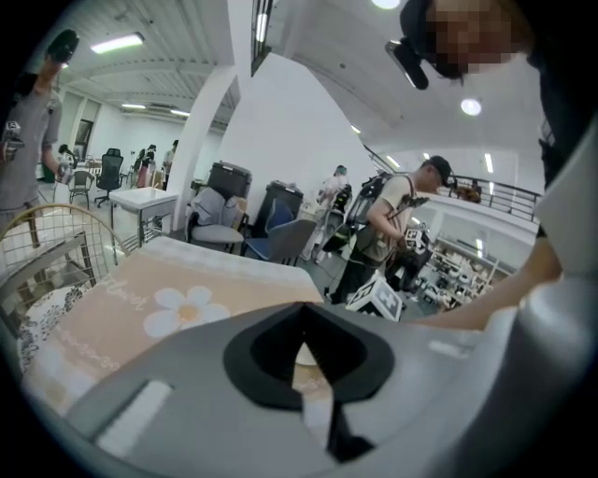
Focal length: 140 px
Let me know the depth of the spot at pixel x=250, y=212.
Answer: Depth: 260 cm.
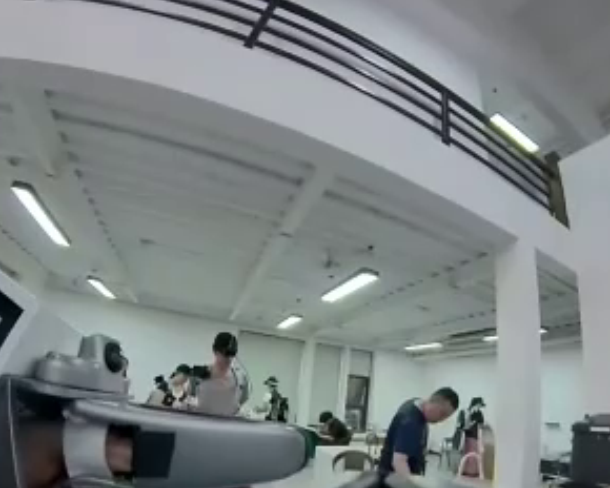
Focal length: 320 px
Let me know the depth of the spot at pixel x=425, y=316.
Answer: Depth: 462 cm.
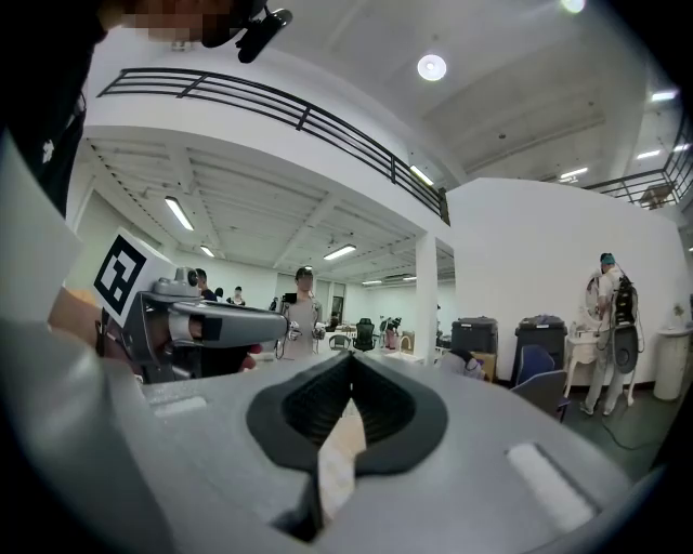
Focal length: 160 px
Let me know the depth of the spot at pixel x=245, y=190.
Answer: Depth: 181 cm.
